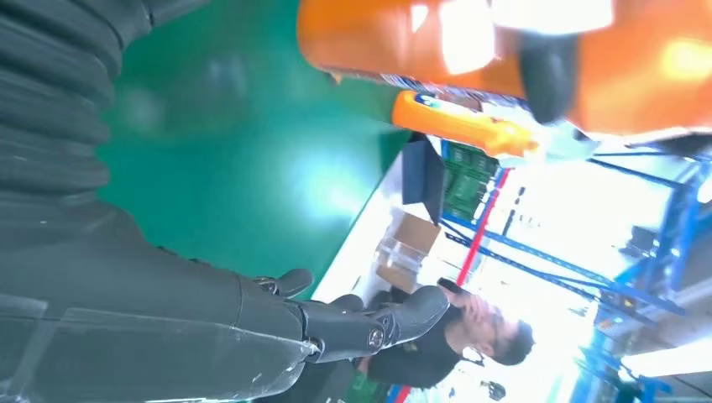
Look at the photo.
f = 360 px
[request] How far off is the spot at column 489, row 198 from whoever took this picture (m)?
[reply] 2.704 m
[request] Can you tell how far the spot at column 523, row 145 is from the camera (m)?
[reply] 0.609 m
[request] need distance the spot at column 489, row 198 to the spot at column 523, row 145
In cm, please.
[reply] 221.7 cm
